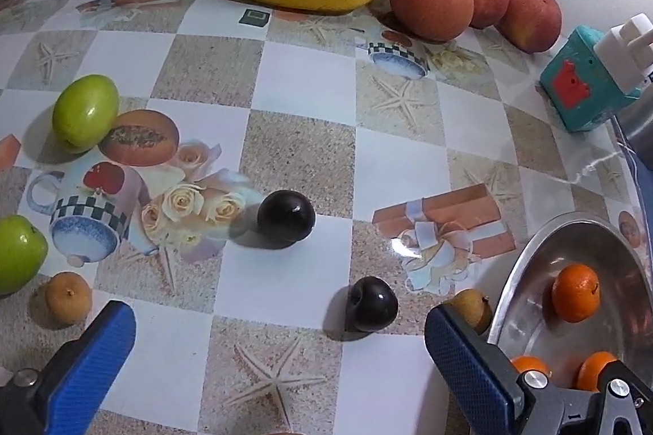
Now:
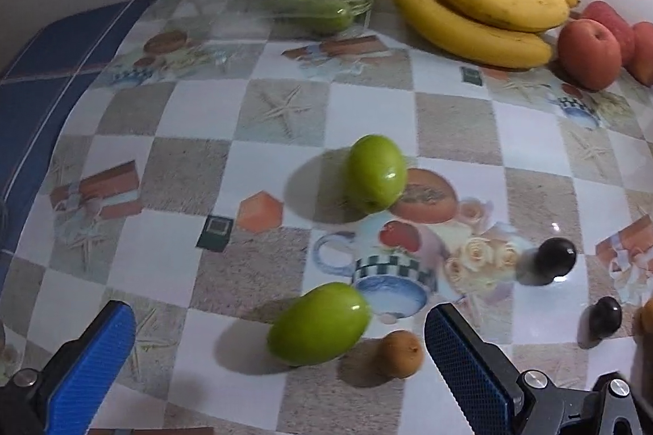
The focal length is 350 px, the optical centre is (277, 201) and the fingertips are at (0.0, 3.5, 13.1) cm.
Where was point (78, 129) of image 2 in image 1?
out of view
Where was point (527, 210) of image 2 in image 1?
[268, 159]
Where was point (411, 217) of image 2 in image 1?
[122, 159]
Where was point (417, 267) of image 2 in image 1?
[111, 211]
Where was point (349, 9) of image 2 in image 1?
out of view
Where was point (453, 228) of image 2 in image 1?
[164, 172]
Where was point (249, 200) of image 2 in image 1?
out of view
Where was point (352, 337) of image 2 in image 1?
[26, 272]
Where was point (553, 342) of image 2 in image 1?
[280, 324]
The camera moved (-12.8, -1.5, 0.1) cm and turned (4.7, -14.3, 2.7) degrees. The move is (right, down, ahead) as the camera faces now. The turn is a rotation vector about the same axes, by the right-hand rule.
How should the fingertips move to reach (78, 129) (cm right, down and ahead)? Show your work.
Match in image 1: out of view, so can't triangulate
Estimated depth ≈ 28.7 cm
Right of the camera ≈ -18.8 cm
Down from the camera ≈ -6.8 cm
Offset = (right, down, depth) - fingertips = (-18.8, -6.8, 28.7) - (0.0, 3.5, 13.1) = (-18.8, -10.3, 15.6) cm
Would closing now pinch that exact spot? no
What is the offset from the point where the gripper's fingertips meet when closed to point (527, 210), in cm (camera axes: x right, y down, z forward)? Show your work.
Match in image 1: (268, 159)
Lens distortion: too large to triangulate
Estimated depth ≈ 19.6 cm
Right of the camera ≈ 17.2 cm
Down from the camera ≈ 0.7 cm
Offset = (right, down, depth) - fingertips = (17.2, 0.7, 19.6) - (0.0, 3.5, 13.1) = (17.2, -2.8, 6.5) cm
Would closing now pinch that exact spot? no
